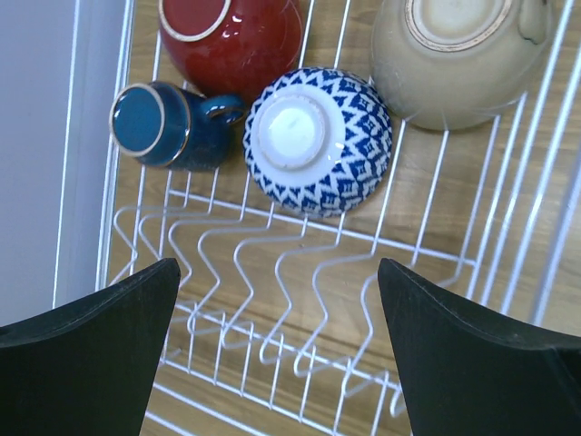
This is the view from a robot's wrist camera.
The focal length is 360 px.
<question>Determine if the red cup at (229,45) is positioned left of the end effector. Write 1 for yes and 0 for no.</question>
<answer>1</answer>
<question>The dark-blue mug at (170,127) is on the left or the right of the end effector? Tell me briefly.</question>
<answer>From what I can see, left.</answer>
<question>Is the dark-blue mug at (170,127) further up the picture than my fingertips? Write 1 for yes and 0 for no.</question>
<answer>1.</answer>
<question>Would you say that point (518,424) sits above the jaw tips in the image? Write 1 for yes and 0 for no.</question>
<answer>0.</answer>
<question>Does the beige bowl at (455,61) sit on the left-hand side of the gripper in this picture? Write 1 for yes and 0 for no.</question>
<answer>0</answer>
